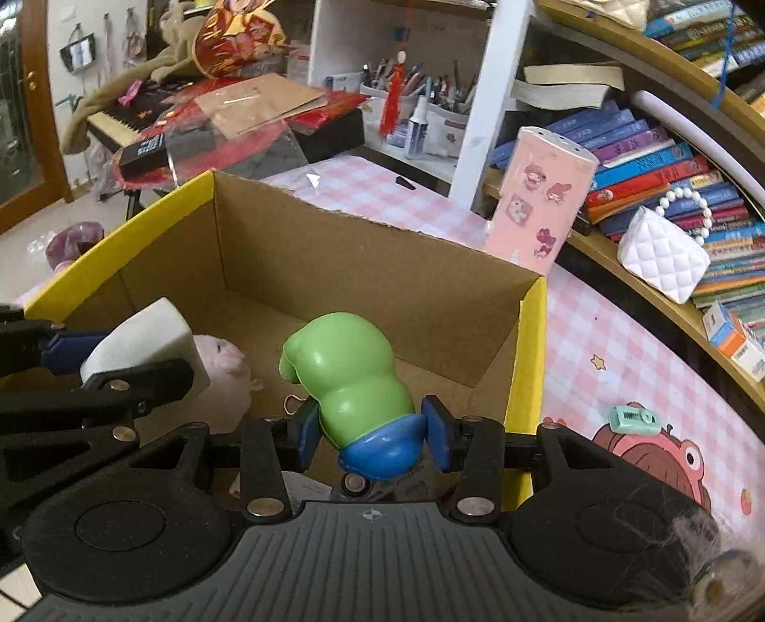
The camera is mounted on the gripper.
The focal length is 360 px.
teleop here, will the green toy at column 341, row 359 fit between the pads at 50 millimeters open? Answer yes or no. -> yes
Camera-to-box at column 251, row 262 range? [mm] -> The depth is 264 millimeters.
Of the two, the green toy at column 341, row 359 and the pink case at column 548, row 178, which is closest to the camera? -> That would be the green toy.
